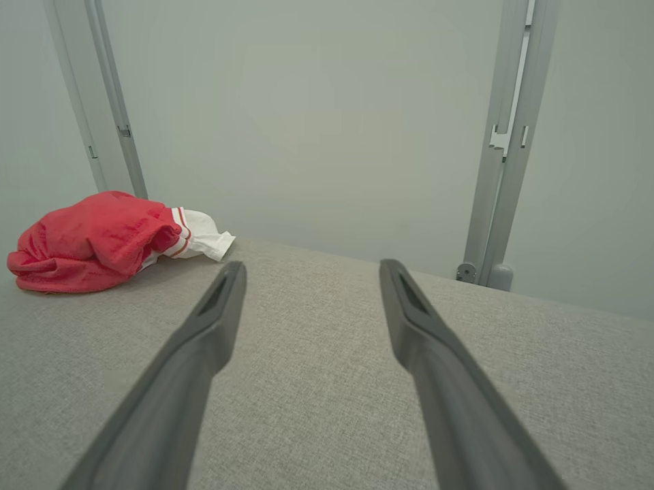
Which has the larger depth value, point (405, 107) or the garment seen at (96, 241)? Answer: point (405, 107)
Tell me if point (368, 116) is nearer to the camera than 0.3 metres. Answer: No
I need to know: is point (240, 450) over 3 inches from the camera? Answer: Yes
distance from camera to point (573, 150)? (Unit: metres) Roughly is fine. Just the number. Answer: 0.57
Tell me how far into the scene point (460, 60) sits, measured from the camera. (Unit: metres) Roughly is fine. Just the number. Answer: 0.57
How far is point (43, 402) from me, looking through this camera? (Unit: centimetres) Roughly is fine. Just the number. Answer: 24
